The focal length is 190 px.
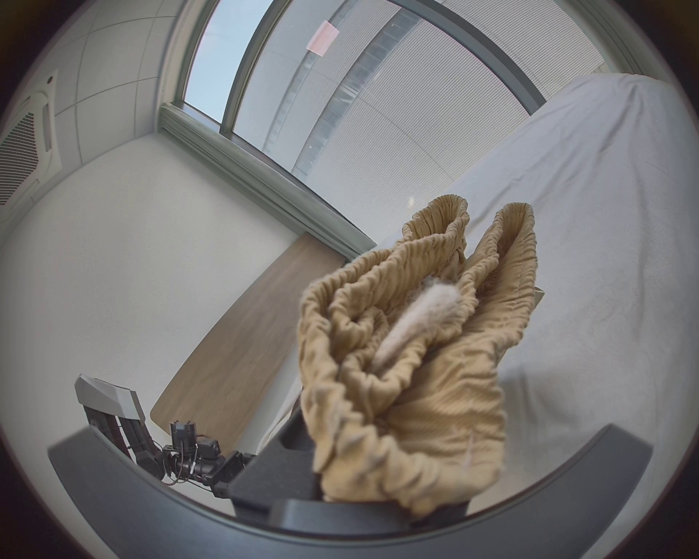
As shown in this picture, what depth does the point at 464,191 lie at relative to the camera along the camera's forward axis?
0.67 meters

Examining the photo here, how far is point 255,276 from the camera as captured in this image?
1.13 m

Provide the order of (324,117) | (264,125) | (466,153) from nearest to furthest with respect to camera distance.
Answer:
(466,153) → (324,117) → (264,125)

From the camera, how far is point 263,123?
1.11 metres

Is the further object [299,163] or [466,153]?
[299,163]

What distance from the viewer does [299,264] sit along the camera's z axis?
50.09 inches

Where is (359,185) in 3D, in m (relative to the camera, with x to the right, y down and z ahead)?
(0.068, -0.649, 1.215)

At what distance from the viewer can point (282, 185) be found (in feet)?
3.97

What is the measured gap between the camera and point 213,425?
57.4 cm

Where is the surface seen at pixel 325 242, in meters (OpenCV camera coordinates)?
(-0.187, -0.289, 1.454)

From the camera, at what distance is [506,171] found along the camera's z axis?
0.47 metres

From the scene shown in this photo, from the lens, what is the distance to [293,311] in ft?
3.52

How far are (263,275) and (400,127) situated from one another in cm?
120.3

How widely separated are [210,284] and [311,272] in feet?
2.11

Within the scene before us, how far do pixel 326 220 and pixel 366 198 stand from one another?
1.074ft

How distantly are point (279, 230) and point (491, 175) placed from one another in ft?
4.57

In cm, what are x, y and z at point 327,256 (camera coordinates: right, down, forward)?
(-16.9, -17.7, 143.1)

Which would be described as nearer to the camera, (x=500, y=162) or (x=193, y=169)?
(x=500, y=162)

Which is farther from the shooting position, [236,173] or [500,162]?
[236,173]

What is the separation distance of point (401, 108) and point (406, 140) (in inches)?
7.40

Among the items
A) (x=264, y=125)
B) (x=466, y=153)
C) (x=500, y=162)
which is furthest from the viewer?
(x=264, y=125)

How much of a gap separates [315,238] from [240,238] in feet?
1.85

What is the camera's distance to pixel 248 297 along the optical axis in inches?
38.39
